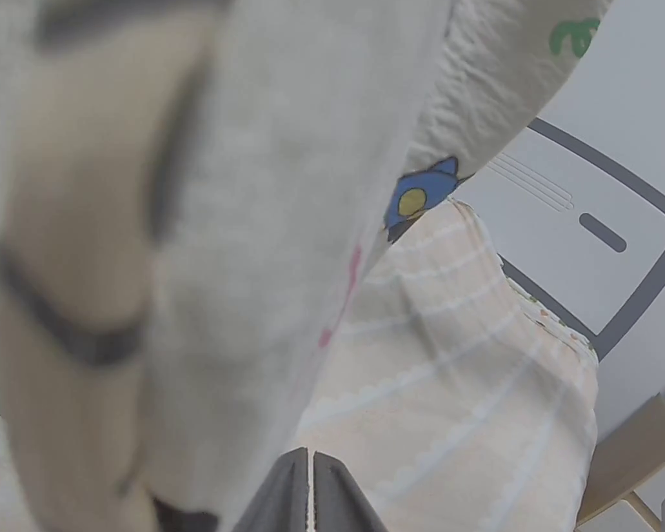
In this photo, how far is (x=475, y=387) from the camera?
1.222 feet

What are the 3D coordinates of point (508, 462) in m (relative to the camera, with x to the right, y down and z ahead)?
(0.182, 0.195, 0.286)

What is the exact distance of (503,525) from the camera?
21.7 centimetres

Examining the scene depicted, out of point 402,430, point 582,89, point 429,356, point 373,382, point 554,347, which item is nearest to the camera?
point 402,430

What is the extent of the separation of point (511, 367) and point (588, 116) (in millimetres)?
832

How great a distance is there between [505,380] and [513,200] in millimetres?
732

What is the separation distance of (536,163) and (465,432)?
91.5cm

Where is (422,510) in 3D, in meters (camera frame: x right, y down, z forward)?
(0.069, 0.177, 0.205)

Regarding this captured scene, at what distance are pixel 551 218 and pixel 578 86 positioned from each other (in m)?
0.418

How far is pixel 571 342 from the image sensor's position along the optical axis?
2.346 feet

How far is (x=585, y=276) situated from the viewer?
0.826 m

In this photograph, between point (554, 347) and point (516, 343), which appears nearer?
point (516, 343)

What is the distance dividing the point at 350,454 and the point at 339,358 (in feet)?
0.331

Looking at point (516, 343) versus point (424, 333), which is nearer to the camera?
point (424, 333)

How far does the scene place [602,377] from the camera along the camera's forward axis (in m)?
0.793

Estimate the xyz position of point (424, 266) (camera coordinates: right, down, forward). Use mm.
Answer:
(174, -1, 623)

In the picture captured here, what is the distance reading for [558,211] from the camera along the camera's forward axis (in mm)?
876

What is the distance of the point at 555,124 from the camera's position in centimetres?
86.4

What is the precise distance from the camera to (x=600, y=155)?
78.3cm

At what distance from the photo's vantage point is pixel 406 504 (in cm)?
20.4

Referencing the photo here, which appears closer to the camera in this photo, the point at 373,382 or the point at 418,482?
the point at 418,482

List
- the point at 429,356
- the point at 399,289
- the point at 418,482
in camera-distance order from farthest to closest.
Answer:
the point at 399,289 → the point at 429,356 → the point at 418,482

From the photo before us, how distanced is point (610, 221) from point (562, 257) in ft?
0.566
